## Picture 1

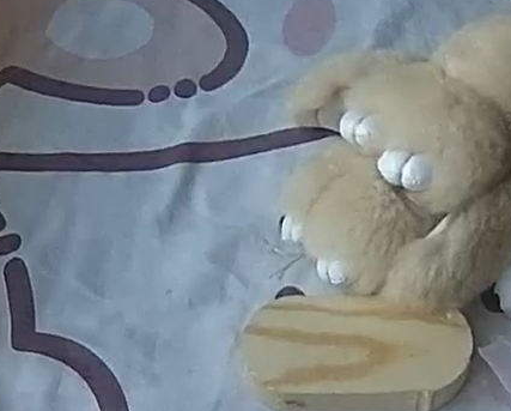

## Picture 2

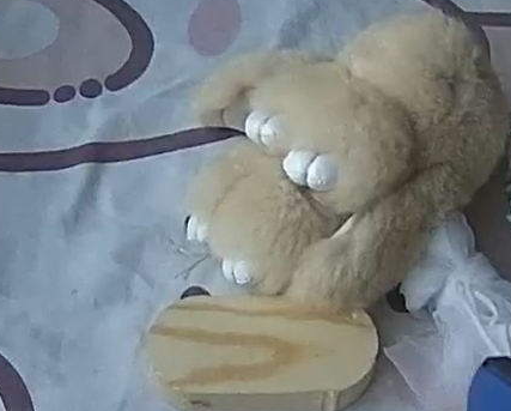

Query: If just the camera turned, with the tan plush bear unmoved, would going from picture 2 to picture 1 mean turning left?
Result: yes
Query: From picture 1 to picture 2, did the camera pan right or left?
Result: right
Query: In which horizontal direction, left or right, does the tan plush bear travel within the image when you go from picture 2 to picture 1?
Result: right
